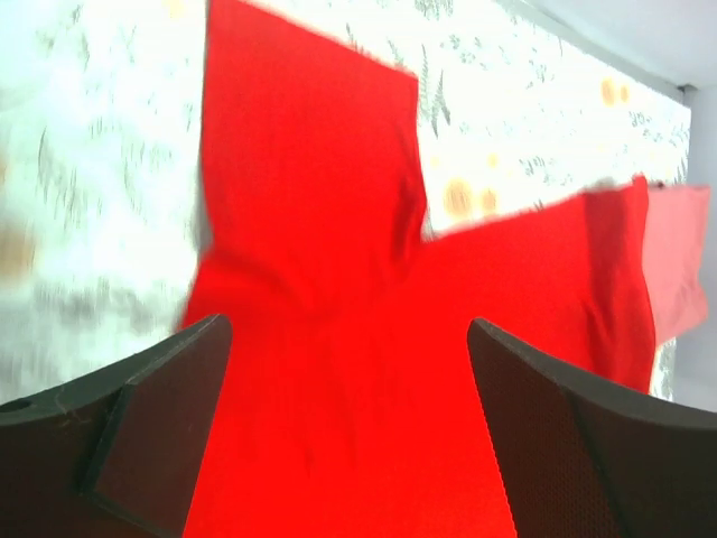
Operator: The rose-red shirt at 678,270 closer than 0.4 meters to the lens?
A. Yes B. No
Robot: B
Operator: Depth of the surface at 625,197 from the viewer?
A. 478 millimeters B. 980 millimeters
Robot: A
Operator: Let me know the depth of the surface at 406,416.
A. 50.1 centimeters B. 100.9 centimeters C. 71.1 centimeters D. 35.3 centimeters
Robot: D
